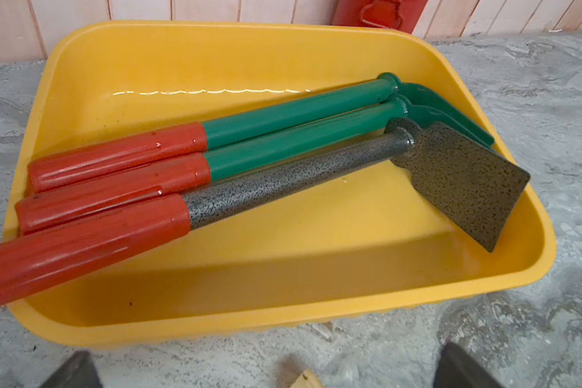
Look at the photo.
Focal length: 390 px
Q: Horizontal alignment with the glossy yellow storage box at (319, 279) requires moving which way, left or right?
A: right
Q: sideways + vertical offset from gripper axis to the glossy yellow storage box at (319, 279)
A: right by 0.040 m, down by 0.132 m
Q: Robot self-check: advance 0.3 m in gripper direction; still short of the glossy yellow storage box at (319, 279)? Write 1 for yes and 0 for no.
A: 0
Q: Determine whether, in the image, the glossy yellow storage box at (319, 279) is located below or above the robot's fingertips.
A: above
